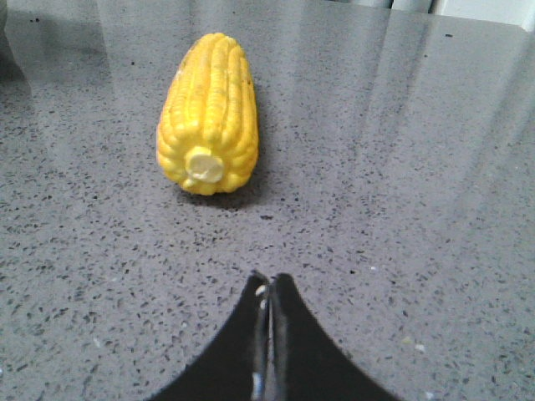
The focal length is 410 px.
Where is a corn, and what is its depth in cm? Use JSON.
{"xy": [206, 145], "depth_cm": 18.3}
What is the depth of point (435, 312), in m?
0.17
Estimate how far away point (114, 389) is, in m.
0.13
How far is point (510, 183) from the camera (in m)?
0.25
